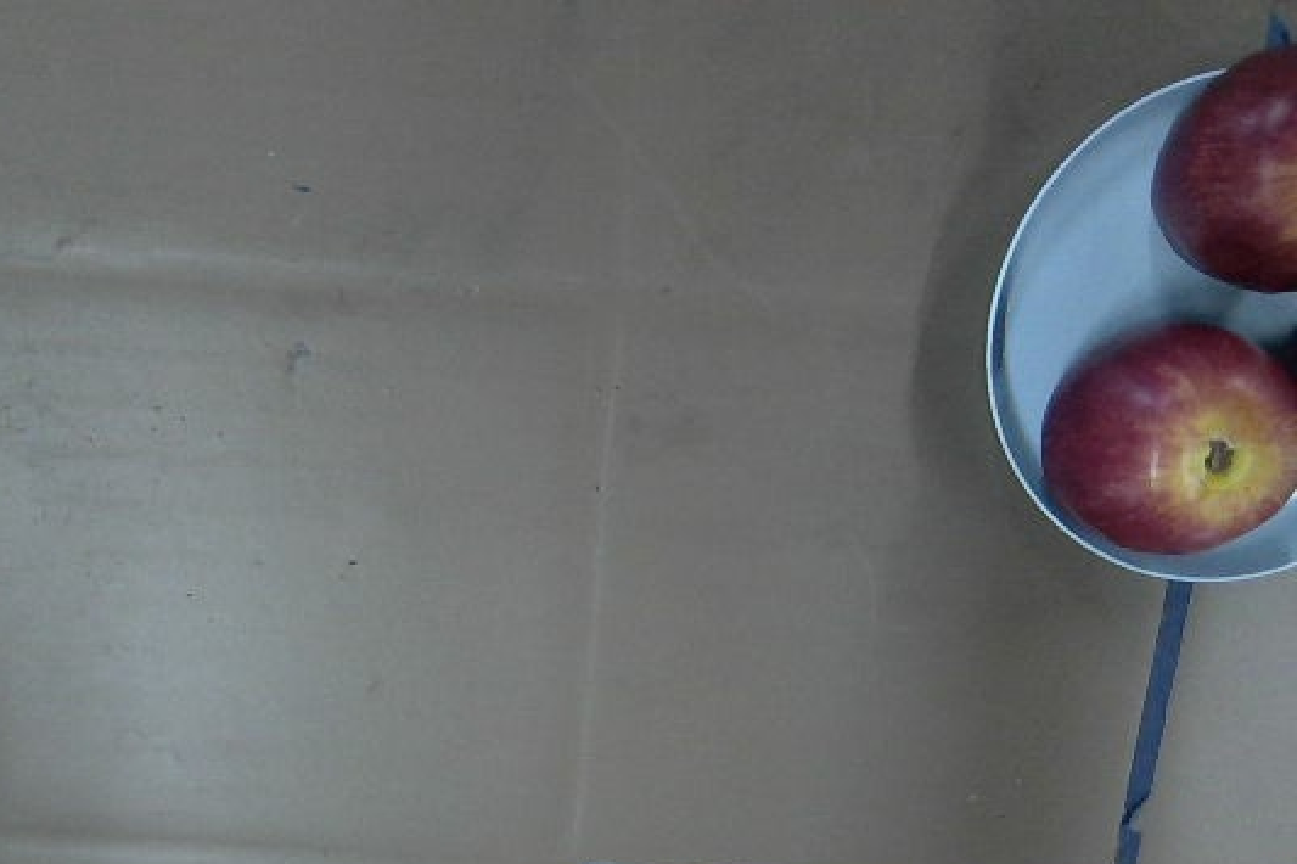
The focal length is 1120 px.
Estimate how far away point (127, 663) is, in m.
0.455
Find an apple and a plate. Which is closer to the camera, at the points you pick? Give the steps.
Apple: pixel (1169, 432), depth ≈ 36.4 cm
Plate: pixel (1093, 273), depth ≈ 41.6 cm
Compare the depths: 36.4 < 41.6
Answer: apple
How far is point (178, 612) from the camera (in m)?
0.450
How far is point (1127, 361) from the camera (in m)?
0.378
